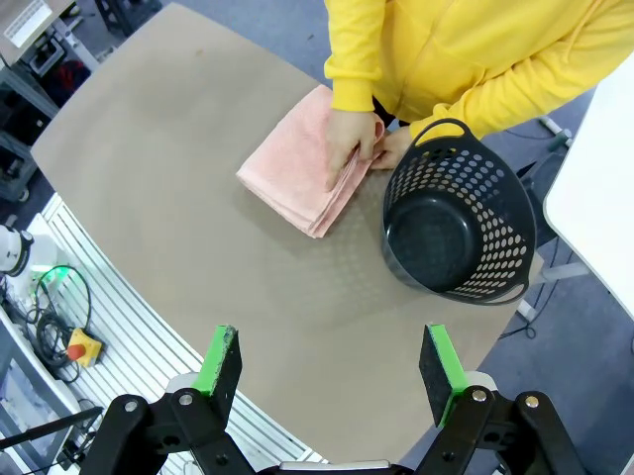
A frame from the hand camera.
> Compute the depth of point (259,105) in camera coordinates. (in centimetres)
74.6 cm.
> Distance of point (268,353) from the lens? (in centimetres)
65.3 cm.
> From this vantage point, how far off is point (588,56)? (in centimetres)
37.2 cm.
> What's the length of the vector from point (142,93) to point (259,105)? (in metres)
0.315 m.
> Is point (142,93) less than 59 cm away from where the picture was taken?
No.
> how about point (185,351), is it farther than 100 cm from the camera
No.
